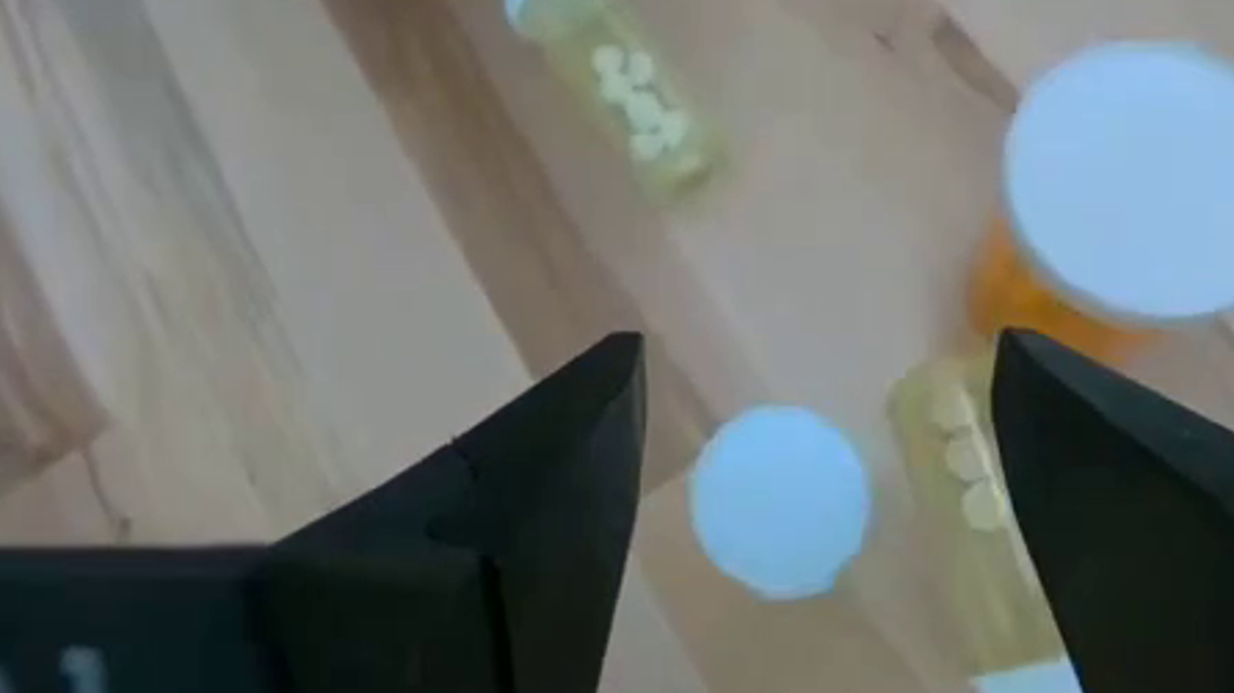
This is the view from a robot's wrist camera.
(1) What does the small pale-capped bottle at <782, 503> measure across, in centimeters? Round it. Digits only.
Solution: 3
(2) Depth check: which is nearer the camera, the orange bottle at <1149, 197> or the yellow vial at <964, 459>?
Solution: orange bottle
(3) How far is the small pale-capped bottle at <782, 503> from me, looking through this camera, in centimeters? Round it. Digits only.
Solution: 13
